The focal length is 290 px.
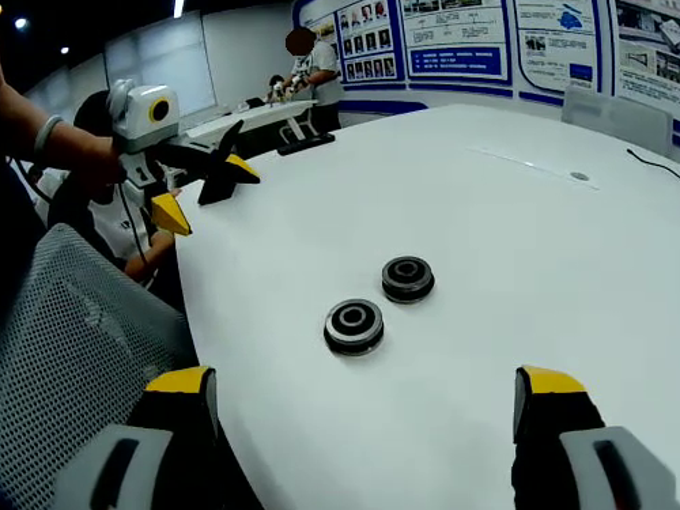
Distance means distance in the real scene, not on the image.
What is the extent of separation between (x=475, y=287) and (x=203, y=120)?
4544mm

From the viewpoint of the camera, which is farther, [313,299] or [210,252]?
[210,252]

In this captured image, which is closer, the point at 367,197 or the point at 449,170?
the point at 367,197

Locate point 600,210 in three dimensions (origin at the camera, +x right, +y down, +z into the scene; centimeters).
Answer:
(36.3, -5.7, 27.7)

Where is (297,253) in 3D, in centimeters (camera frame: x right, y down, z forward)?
(-4.8, -0.1, 31.8)

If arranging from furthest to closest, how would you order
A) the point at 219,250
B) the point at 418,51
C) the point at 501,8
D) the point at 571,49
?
the point at 418,51, the point at 501,8, the point at 571,49, the point at 219,250

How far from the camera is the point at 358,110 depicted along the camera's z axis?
11.127ft

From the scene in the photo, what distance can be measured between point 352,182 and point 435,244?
0.215 meters

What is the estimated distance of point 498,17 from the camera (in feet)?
4.461

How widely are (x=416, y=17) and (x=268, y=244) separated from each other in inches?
111.13

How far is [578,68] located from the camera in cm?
111.7

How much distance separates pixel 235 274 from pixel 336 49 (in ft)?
12.652

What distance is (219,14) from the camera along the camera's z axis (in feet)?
9.700

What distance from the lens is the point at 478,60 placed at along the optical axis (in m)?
1.761

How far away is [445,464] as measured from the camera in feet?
0.398

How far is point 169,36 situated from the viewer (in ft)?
8.978

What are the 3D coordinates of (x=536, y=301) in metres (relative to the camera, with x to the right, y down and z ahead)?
(0.162, 0.041, 0.197)

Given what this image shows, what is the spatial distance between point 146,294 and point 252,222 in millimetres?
198

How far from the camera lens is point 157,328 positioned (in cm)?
22.5

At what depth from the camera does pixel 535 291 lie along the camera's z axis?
0.206 m

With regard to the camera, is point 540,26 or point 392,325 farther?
point 540,26

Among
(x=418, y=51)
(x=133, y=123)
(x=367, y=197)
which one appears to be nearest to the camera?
(x=133, y=123)

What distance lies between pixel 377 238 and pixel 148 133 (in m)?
0.280
